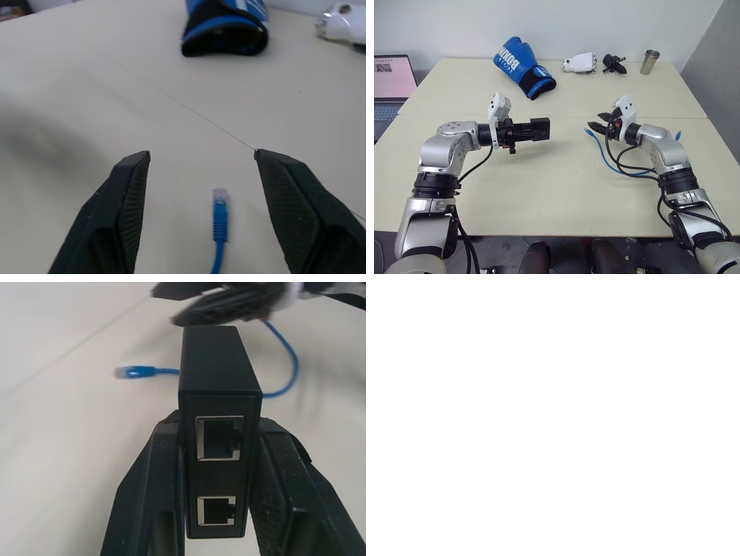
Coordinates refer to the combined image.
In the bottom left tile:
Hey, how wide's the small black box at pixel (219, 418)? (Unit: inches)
around 0.8 inches

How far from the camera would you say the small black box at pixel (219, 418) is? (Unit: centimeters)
around 7.2 centimeters

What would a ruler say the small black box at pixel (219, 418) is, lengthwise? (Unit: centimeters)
around 7.2 centimeters

